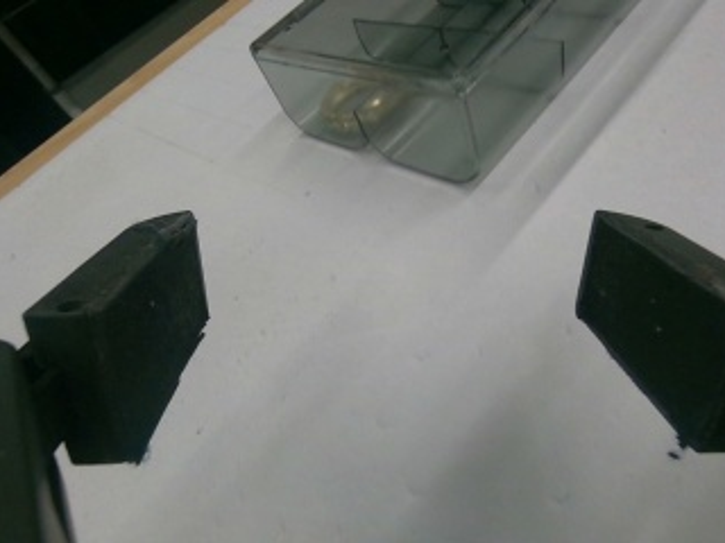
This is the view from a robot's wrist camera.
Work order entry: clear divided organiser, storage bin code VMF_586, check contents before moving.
Input: Is the point at 209,338 nearer the camera than the box at 442,69, or is it the reverse? Return JSON.
Output: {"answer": "box at 442,69"}
Input: I'd like the distance from the camera to the point at 476,107. Report lengths in centimetres. Return JSON.
Output: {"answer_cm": 16.4}
Input: Checking: how far is the point at 449,240 from my camera right now (centimetres)? Return JSON.
Output: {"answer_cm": 18.0}
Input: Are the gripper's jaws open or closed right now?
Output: Open, with a wide gap
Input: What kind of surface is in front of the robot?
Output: It is a flat white surface with a few small marks and specks, and a wood-coloured edge is visible at the upper left.
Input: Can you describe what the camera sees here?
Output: Two dark gripper jaws stand apart over a white surface. Beyond them, near the top, is a see-through, smoky grey plastic container with dividers and something shiny and gold-coloured inside. The upper left corner is dark, past a wood-coloured edge.
Input: What depth does the camera see the point at 12,299 at (centimetres)? Return JSON.
Output: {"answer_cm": 25.6}
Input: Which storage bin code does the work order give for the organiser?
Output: VMF_586
